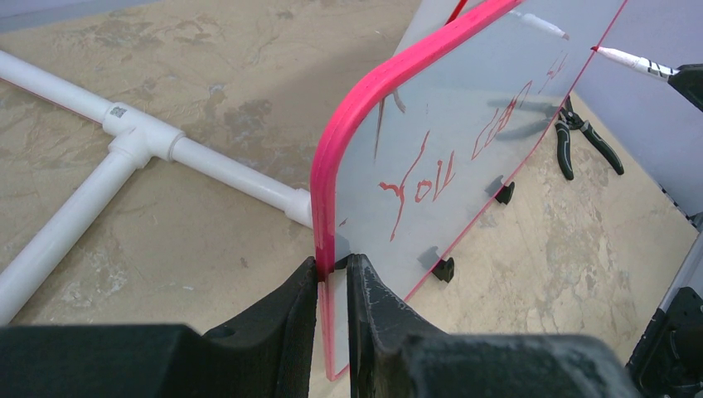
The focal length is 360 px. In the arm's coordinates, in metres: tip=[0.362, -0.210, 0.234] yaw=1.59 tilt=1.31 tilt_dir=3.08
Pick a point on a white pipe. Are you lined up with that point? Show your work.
White pipe: at (22, 277)
Going straight down, the gripper lands at: (337, 260)
Gap right in the picture: about -0.201 m
Gap up in the picture: about 0.023 m (measured parallel to the ground, though from here the point appears below the landing spot)
Picture right, in the arm's axes = (cos(yaw), sin(yaw)) = (cos(1.59), sin(1.59)) = (-0.019, 1.000)
Picture up, in the arm's axes = (-sin(yaw), cos(yaw)) = (-1.000, -0.019)
Move = gap right * picture right + gap up * picture up = -0.201 * (-0.019, 1.000) + 0.023 * (-1.000, -0.019) = (-0.019, -0.201) m
New position = tip + move = (0.362, -0.210) + (-0.019, -0.201) = (0.343, -0.411) m
Distance to move = sqrt((-0.019)^2 + (-0.201)^2) = 0.202 m
Lined up (within 0.02 m)? 0.202 >= 0.02, so no
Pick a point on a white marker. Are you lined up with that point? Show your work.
White marker: at (640, 64)
Going straight down, the gripper lands at: (337, 260)
Gap right in the picture: about 0.228 m
Gap up in the picture: about 0.168 m
Picture right, in the arm's axes = (cos(yaw), sin(yaw)) = (cos(1.59), sin(1.59)) = (-0.019, 1.000)
Picture up, in the arm's axes = (-sin(yaw), cos(yaw)) = (-1.000, -0.019)
Move = gap right * picture right + gap up * picture up = 0.228 * (-0.019, 1.000) + 0.168 * (-1.000, -0.019) = (-0.172, 0.225) m
New position = tip + move = (0.362, -0.210) + (-0.172, 0.225) = (0.190, 0.015) m
Distance to move = sqrt((-0.172)^2 + 0.225^2) = 0.283 m
Lined up (within 0.02 m)? 0.283 >= 0.02, so no
